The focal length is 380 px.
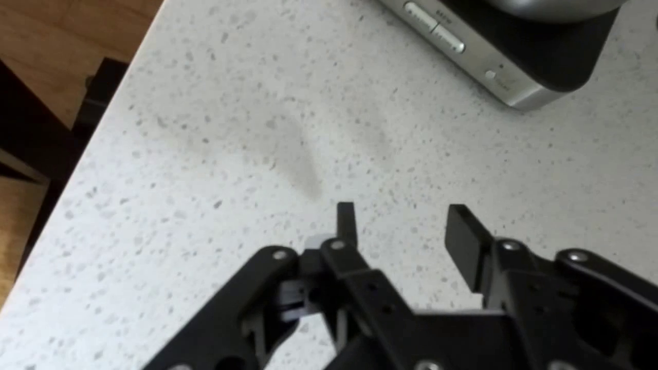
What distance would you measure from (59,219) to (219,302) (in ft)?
0.335

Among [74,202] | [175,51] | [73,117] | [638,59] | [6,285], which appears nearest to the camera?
[74,202]

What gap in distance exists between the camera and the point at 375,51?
217 millimetres

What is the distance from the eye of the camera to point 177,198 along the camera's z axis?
0.552 feet

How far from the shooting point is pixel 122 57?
1.036 m

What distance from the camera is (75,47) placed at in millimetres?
1008

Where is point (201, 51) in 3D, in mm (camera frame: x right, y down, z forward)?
(-65, -67, 187)

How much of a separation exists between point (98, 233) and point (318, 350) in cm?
10.7

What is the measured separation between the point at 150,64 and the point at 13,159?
573mm

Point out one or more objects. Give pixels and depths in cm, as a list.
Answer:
- small round button [490,74]: 21.3 cm
- counter [247,169]: 18.1 cm

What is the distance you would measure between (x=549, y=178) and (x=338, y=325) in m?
0.191

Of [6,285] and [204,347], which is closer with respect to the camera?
[204,347]

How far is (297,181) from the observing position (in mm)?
187

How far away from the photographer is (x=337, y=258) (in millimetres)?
117

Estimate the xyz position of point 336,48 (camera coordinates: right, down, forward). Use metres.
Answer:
(0.003, -0.077, 0.210)

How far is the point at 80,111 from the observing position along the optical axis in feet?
2.949

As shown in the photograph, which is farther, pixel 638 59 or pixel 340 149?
pixel 638 59

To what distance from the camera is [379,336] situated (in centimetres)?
7.7
